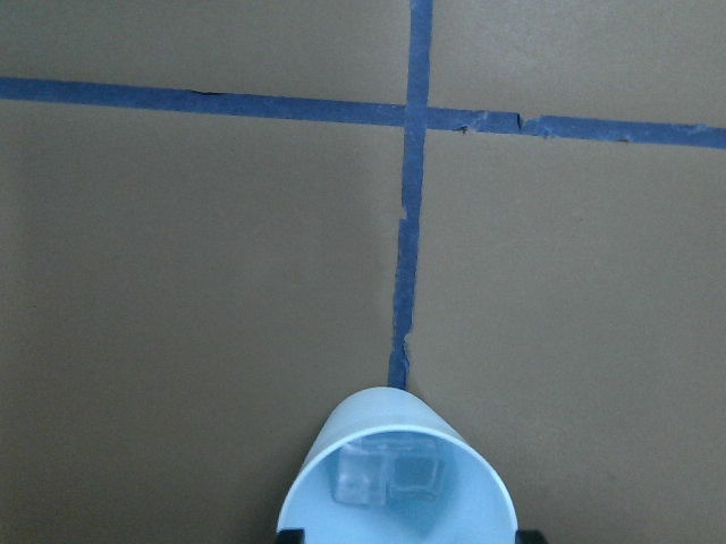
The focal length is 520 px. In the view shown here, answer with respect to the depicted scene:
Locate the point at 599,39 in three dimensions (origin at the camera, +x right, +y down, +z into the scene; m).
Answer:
(0.108, -0.107, 0.241)

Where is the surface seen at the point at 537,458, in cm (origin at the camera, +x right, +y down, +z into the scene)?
(8.3, 9.0, 25.1)

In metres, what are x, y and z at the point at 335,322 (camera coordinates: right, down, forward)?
(-0.014, 0.024, 0.244)

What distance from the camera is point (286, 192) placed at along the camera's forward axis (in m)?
0.240

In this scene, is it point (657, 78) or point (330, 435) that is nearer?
point (330, 435)

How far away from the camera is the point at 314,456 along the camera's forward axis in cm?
17.4

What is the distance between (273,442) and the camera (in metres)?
0.246

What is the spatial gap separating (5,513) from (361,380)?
0.584 ft

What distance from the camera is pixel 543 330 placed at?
248 millimetres

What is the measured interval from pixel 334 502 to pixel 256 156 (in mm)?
158

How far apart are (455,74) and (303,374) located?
6.11 inches

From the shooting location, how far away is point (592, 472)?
252mm

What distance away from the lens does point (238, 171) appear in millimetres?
239

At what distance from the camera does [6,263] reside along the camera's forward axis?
23.7 cm

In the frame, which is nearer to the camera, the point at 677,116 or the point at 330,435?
the point at 330,435

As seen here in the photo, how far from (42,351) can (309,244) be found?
5.19 inches

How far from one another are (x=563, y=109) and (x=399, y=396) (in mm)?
151

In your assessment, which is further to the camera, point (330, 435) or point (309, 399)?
point (309, 399)

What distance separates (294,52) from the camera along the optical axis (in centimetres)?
23.7

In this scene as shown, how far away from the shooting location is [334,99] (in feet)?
0.782

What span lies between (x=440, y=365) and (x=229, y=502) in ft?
0.389
